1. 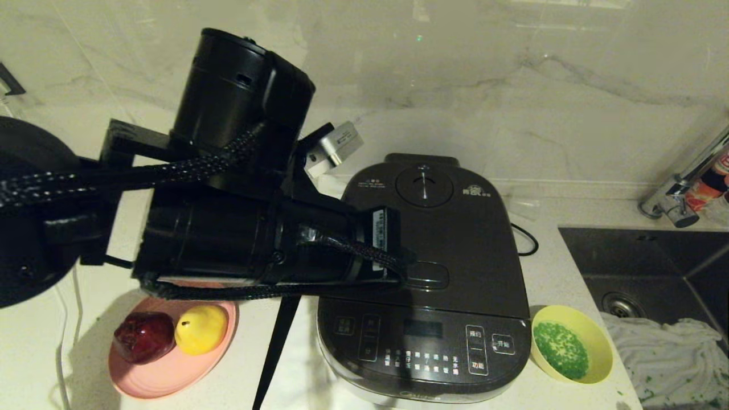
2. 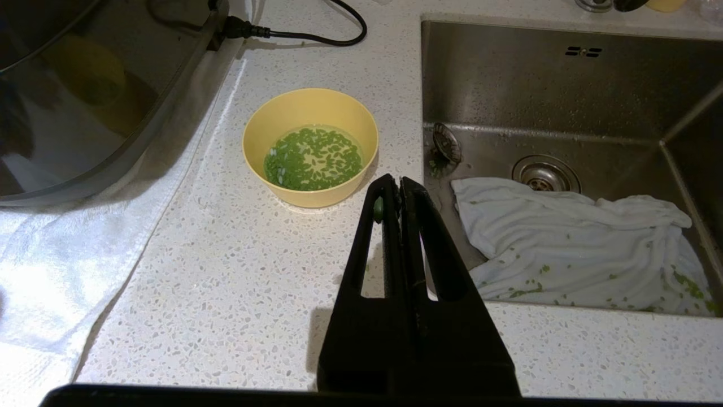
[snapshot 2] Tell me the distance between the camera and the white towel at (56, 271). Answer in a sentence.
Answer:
The camera is 28.3 cm from the white towel at (56, 271).
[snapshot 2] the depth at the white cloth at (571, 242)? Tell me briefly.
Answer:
Roughly 43.1 cm.
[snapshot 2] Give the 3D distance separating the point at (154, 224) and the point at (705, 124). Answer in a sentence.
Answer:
It's about 67.2 cm.
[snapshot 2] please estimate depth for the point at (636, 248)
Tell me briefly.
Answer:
Looks like 42.6 cm.
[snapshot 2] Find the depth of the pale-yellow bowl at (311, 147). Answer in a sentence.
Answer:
That's 33.1 cm.
